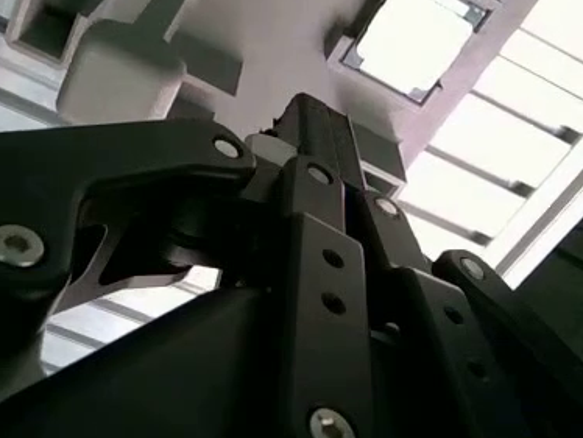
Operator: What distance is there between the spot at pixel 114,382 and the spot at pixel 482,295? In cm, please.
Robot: 7.4
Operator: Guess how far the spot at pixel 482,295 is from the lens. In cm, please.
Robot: 11.7
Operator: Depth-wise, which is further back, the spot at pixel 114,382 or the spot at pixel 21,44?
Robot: spot at pixel 21,44
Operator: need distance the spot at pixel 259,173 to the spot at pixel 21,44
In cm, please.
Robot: 18.8
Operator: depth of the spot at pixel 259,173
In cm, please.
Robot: 12.5
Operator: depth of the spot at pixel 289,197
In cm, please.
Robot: 11.3
